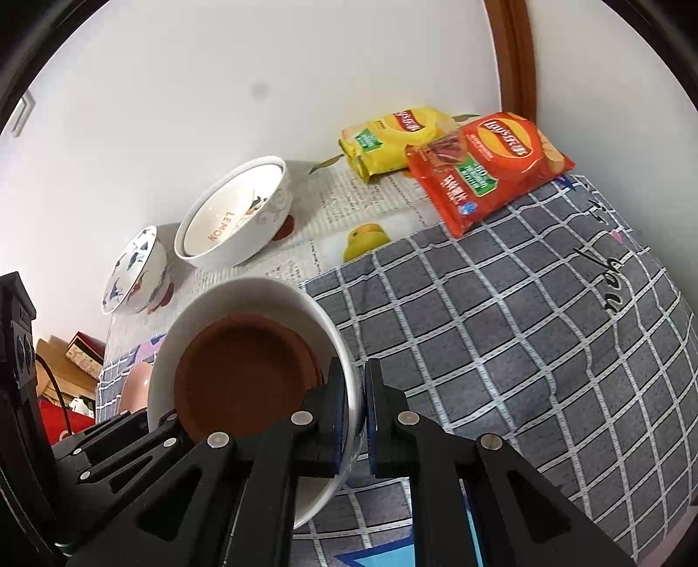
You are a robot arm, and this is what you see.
> Looking at this photo, what's the depth of pixel (238, 444), in m?
0.07 m
> Pixel (213, 334) and pixel (388, 411): which is further from the camera?
pixel (213, 334)
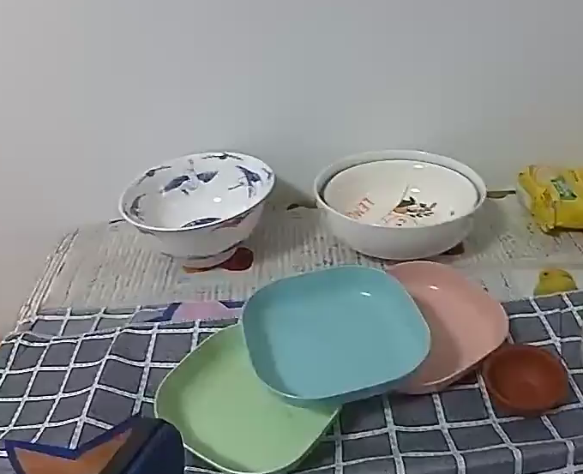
> Looking at this photo, what's the depth of pixel (146, 371), in m?
0.46 m
> Pixel (229, 201) and pixel (213, 307): which is further from the camera?
pixel (229, 201)
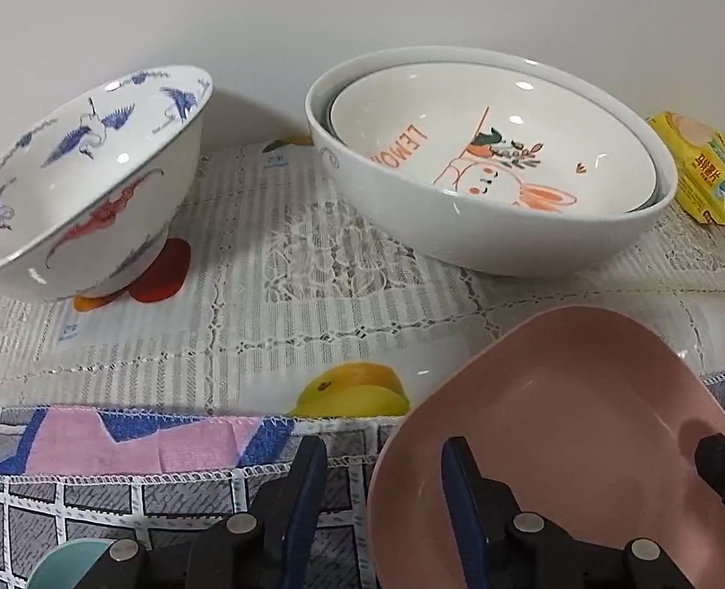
> Looking at this photo, what's the depth of pixel (110, 331), in m?
0.18 m
> Pixel (710, 404) and pixel (567, 103): which is further from the camera?
pixel (567, 103)
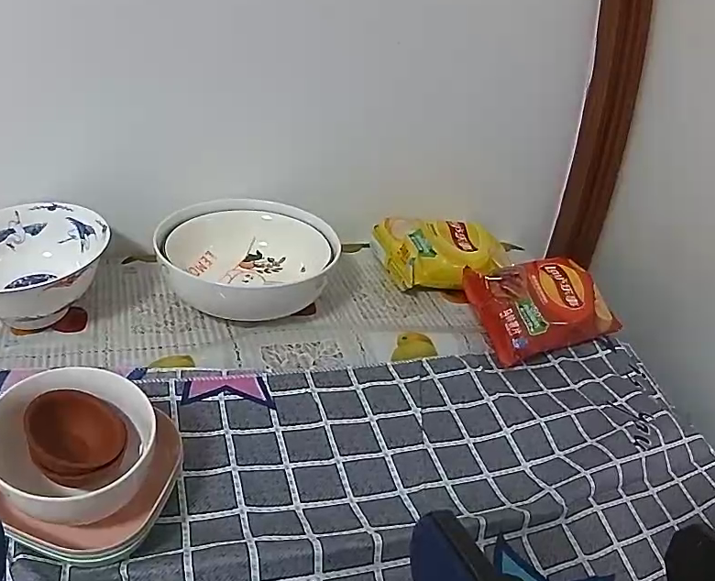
> Looking at this photo, what's the depth of pixel (116, 53), in m?
0.53 m
> Pixel (485, 418) and pixel (138, 156): which is further from the camera?
pixel (138, 156)
